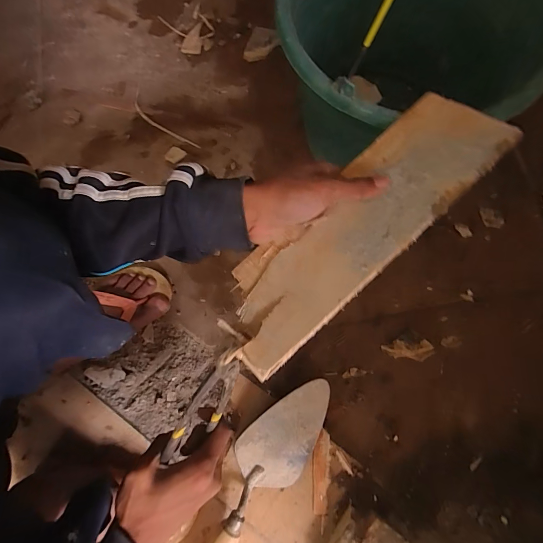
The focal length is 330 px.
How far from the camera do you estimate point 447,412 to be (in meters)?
0.445

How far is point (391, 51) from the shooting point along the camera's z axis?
53.3 cm

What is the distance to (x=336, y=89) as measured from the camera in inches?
12.58

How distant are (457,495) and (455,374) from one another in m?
0.146

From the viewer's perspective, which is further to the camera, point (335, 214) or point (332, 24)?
point (332, 24)

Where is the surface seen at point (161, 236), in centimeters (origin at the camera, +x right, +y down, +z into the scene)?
(-9.7, -3.1, 29.2)

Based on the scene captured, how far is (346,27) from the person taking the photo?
44.9cm

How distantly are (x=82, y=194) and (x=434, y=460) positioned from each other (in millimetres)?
513

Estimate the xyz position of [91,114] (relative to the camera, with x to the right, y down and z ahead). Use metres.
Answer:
(-0.324, -0.283, 0.600)

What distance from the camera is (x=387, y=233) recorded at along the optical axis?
0.862 feet

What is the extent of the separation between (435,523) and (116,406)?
0.443m

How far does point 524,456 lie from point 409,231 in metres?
0.382

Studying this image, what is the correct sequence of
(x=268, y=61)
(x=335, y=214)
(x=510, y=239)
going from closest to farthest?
(x=335, y=214) < (x=510, y=239) < (x=268, y=61)

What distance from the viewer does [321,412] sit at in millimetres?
421

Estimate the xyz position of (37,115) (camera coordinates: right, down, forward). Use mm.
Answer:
(-426, -284, 606)

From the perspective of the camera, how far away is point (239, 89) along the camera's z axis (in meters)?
0.595

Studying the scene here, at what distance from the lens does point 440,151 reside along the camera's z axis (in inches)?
11.04

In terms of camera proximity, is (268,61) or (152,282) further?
(268,61)

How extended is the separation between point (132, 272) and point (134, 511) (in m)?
0.316

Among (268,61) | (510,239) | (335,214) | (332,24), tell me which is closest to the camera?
(335,214)

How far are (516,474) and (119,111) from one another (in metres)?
0.819

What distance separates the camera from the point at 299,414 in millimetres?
422
